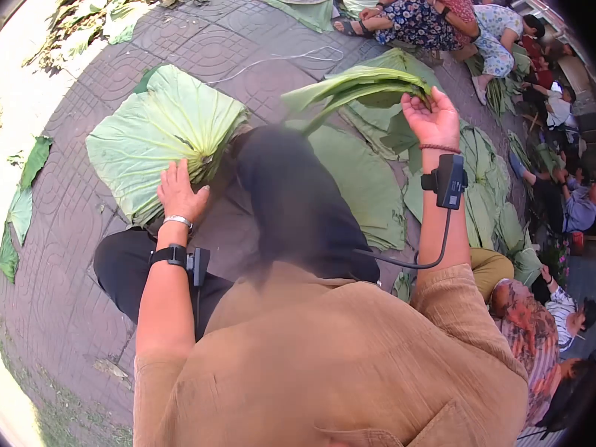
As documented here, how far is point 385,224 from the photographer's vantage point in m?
0.84

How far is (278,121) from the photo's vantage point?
0.78 meters

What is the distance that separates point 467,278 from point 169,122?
646mm

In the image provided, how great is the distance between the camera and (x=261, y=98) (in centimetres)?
77.7

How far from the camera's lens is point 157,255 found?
317 millimetres

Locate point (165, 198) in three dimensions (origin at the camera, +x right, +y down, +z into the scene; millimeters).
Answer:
(-255, -48, 388)

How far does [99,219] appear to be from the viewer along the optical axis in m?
0.62

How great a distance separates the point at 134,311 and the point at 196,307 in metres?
0.11

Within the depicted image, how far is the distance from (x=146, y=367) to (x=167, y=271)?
0.15 meters

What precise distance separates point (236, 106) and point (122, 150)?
30.7cm

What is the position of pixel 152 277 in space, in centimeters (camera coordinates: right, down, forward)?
(-22.4, 8.4, 29.5)

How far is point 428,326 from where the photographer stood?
0.594 feet

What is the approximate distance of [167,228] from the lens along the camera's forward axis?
34.2 cm

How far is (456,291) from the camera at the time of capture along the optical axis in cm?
23.3

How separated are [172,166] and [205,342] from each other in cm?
35.2

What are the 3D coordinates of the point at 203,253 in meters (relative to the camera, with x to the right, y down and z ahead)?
(-0.163, 0.052, 0.371)

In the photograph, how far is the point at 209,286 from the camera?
38.4 centimetres

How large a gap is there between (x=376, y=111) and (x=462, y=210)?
698mm
